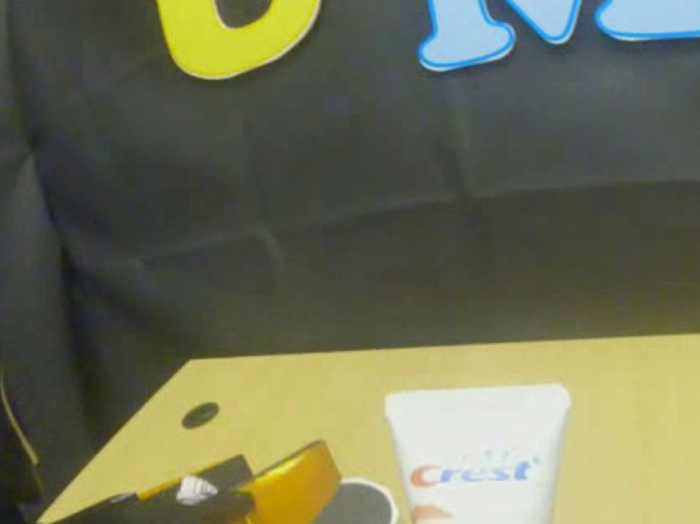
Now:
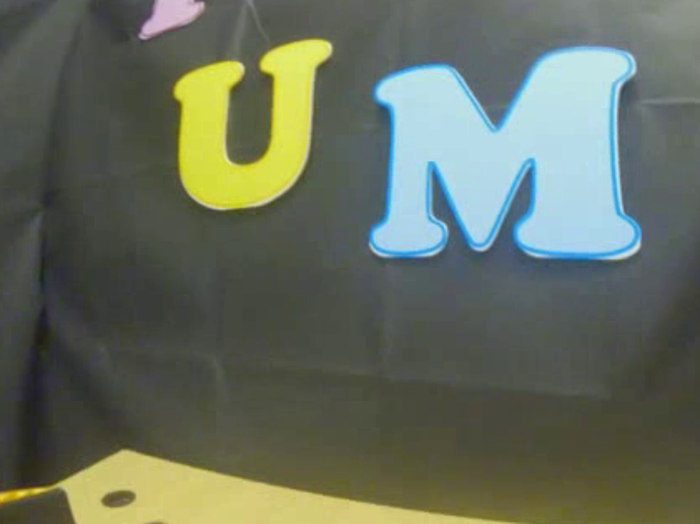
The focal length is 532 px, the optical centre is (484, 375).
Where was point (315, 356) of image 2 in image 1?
[386, 199]
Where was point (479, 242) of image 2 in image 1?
[556, 35]
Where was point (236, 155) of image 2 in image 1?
[235, 20]
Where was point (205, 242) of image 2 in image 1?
[220, 116]
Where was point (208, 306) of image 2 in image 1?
[246, 178]
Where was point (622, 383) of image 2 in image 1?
out of view
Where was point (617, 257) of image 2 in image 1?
out of view
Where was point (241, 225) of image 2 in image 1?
[260, 86]
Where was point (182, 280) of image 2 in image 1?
[207, 160]
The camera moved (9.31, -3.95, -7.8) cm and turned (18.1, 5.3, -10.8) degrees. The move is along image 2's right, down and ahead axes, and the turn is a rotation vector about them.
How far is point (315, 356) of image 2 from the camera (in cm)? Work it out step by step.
In image 1: (386, 199)
Lens distortion: too large to triangulate
Depth ≈ 74.4 cm
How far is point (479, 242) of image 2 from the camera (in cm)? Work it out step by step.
In image 1: (556, 35)
Lens distortion: too large to triangulate
Depth ≈ 64.1 cm
